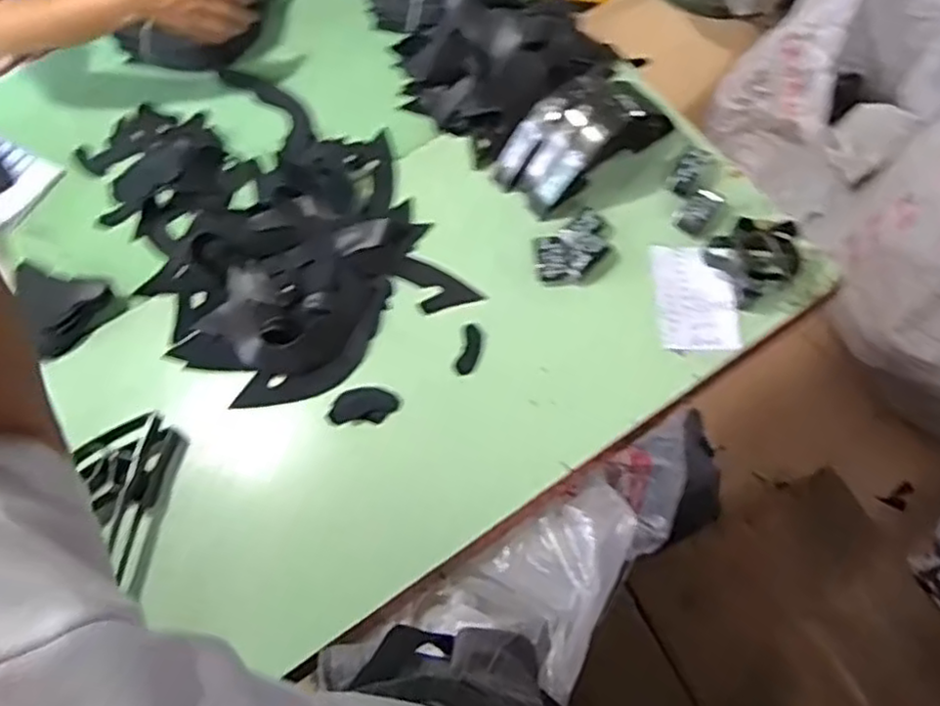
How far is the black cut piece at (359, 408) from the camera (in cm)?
90.5
